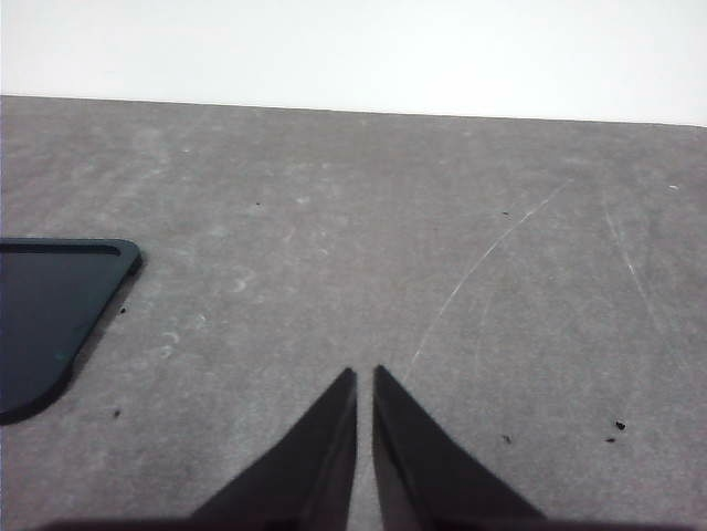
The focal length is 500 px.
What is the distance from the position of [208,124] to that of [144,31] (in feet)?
0.495

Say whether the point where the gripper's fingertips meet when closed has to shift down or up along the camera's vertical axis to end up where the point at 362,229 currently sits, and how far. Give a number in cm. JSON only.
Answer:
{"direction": "up", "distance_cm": 5.9}

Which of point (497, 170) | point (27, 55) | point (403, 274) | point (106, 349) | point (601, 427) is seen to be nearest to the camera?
point (601, 427)

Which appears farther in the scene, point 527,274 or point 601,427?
point 527,274

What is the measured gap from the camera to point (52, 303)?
0.316 metres

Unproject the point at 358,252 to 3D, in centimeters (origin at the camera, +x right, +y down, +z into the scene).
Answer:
(-0.3, -0.9, 39.3)

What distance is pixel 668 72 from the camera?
2.219ft

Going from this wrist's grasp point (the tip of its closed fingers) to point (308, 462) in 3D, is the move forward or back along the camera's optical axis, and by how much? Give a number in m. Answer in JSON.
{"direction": "back", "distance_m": 0.044}

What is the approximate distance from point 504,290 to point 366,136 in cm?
33.0

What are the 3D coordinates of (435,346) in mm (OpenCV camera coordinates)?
(45, 51, 307)

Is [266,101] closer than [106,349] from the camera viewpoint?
No

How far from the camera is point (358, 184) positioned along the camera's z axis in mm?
502

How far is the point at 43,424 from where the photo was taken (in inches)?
9.70

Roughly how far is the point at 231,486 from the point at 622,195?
53.1 cm

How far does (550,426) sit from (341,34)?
555 millimetres

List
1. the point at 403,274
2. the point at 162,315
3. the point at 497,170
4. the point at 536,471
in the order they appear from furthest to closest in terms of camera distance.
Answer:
1. the point at 497,170
2. the point at 403,274
3. the point at 162,315
4. the point at 536,471

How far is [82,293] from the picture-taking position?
0.326 metres

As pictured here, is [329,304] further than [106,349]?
Yes

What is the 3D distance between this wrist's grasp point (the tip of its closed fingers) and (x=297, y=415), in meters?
0.148

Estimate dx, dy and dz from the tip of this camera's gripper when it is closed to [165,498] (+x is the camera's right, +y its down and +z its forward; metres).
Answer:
(-0.087, 0.072, 0.095)

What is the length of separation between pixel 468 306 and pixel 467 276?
0.038 metres

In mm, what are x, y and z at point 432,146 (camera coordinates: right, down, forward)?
(85, -142, 602)

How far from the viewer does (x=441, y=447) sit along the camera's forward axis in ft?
0.273

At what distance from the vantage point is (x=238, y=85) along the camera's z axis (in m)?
0.679

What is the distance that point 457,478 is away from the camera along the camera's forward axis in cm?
7.4

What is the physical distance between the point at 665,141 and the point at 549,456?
0.580 meters

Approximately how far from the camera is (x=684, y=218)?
1.552ft
